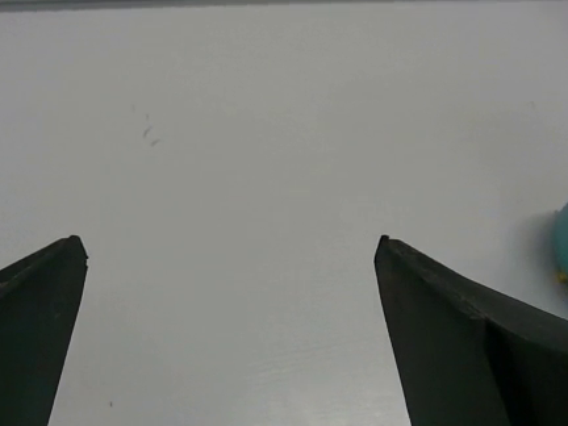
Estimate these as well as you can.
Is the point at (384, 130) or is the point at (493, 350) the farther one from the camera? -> The point at (384, 130)
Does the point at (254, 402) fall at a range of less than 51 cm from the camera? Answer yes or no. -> Yes
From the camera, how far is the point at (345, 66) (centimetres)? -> 63.0 cm
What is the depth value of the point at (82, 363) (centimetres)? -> 39.6 cm
